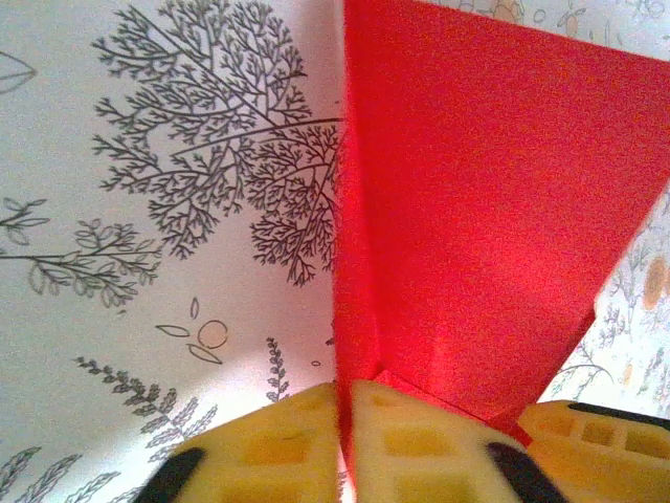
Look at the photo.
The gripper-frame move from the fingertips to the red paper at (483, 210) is 1.5 inches to the right, 1.3 inches up and 1.4 inches forward.
